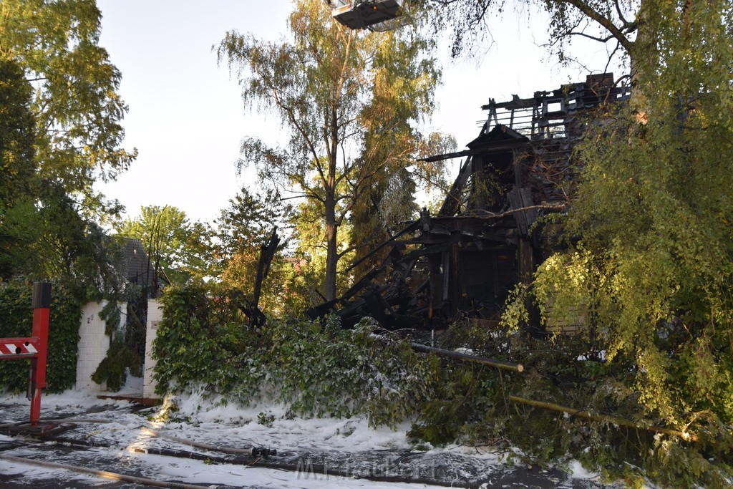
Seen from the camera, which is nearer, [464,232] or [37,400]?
[37,400]

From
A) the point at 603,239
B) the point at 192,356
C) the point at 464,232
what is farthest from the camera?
the point at 464,232

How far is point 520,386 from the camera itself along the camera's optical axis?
7.80 metres

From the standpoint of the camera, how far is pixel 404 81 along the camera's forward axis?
23422 mm

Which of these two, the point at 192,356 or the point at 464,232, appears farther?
the point at 464,232

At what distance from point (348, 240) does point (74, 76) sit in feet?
50.1

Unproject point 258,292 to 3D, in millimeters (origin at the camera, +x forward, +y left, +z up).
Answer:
(12523, 2257, -998)

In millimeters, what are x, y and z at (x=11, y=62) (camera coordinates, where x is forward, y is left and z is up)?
(19906, 11733, 6015)

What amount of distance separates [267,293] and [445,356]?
19.6 metres

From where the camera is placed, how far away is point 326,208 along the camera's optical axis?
24.8 meters

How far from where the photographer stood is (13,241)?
17.0m

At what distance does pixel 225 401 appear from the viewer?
9.24 meters

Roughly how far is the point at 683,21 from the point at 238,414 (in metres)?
7.93

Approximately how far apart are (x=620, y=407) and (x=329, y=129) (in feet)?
62.8

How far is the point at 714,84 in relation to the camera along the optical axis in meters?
6.25

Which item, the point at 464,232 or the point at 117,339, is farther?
the point at 464,232

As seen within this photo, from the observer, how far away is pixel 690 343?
277 inches

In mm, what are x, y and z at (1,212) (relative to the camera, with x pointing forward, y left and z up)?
(17234, 10445, 902)

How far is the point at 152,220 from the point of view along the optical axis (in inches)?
2327

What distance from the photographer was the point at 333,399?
8.77 metres

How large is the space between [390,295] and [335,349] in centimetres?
636

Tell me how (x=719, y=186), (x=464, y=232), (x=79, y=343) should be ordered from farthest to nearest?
(x=464, y=232) > (x=79, y=343) > (x=719, y=186)

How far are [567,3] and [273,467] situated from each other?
9465mm
